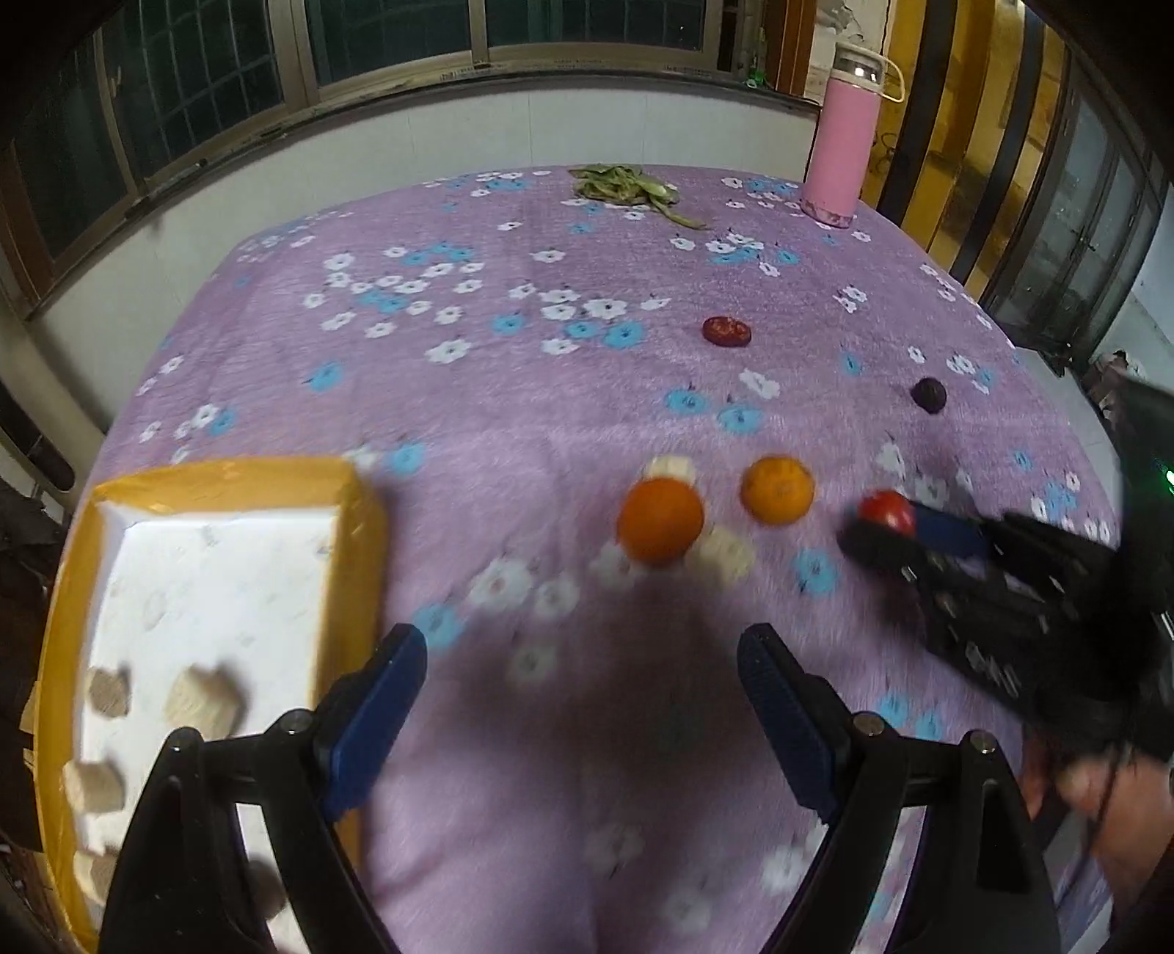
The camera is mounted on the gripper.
**Which should a helper touch first if told to work through the objects from left to right in this photo, the tan chunk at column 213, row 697 or the pink bottle at column 837, row 166?**
the tan chunk

**Which direction should a lid resting on the orange fruit at column 662, row 514 be shifted in the image to cover the tan chunk instead, left or right?**
left

**If the pink bottle at column 837, row 166 were pushed sideways toward the image's nearest edge, would it go right or left?**
right

**Ranking the objects by how close they appear to the image's bottom edge, closest first, does the orange fruit at column 662, row 514 rank above the tan chunk?**
no

